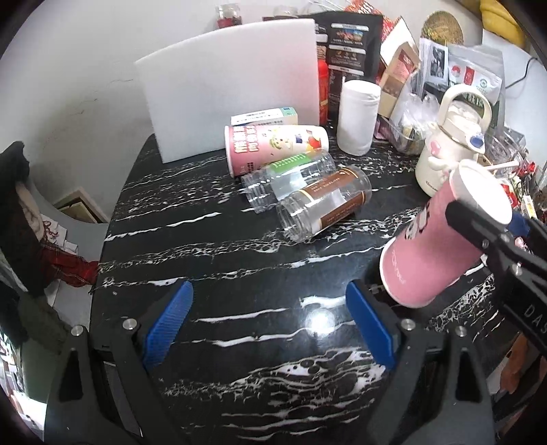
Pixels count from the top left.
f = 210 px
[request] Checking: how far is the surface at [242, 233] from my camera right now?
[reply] 29.0cm
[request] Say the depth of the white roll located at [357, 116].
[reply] 30.8cm
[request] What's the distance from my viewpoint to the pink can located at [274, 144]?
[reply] 30.7cm
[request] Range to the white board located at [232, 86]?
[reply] 33.1cm
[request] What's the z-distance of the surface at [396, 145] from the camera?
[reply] 36.2cm
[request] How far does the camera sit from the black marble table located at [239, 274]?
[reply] 25.3cm
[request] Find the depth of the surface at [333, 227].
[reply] 28.0cm
